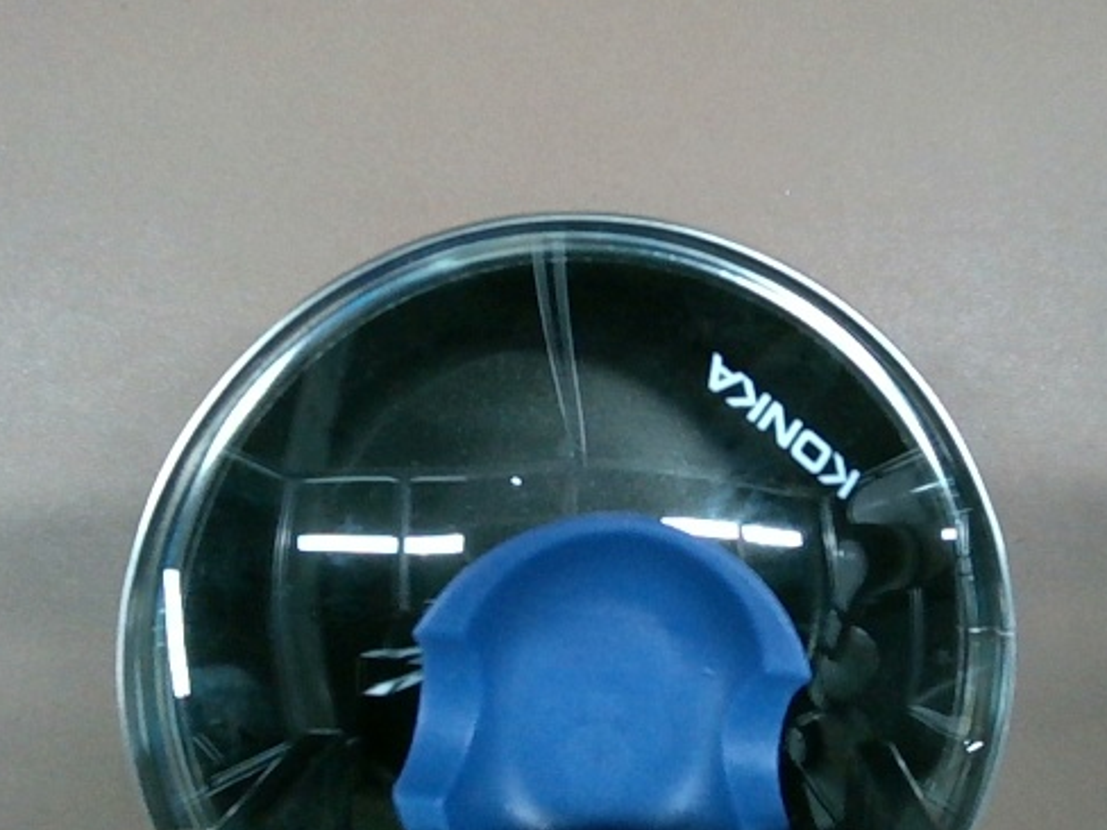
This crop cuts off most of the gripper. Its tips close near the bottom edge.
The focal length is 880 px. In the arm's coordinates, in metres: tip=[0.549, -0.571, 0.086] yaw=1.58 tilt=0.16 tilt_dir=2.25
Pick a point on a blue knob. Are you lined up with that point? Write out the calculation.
Blue knob: at (602, 744)
Going straight down, the gripper lands at: (598, 793)
Offset right in the image ≈ -0.002 m
Offset up in the image ≈ 0.021 m
Image right, in the arm's axes = (cos(yaw), sin(yaw)) = (cos(1.58), sin(1.58)) = (-0.009, 1.000)
Image up, in the arm's axes = (-sin(yaw), cos(yaw)) = (-1.000, -0.009)
Move = offset right × image right + offset up × image up = -0.002 × (-0.009, 1.000) + 0.021 × (-1.000, -0.009) = (-0.021, -0.002) m
Target = tip + move = (0.549, -0.571) + (-0.021, -0.002) = (0.528, -0.573) m
Length of the move = √((-0.021)² + (-0.002)²) = 0.021 m
Lined up (within 0.02 m)? 0.021 ≥ 0.02, so no
